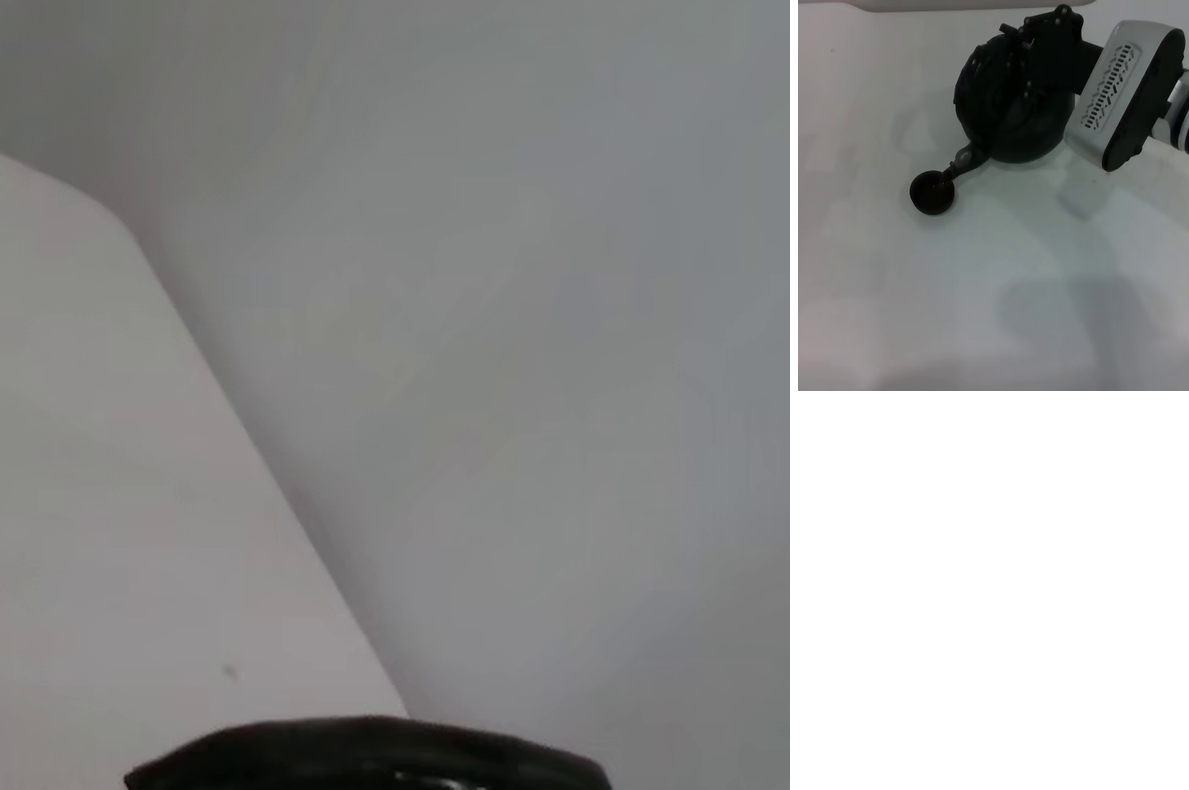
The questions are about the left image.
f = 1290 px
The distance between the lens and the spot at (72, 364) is 57.0 centimetres.
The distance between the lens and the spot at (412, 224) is 61.4 centimetres.
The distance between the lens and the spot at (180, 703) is 42.3 centimetres.
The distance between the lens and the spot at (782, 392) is 46.2 centimetres.
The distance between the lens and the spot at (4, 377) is 51.9 centimetres.
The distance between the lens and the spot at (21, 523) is 44.6 centimetres.
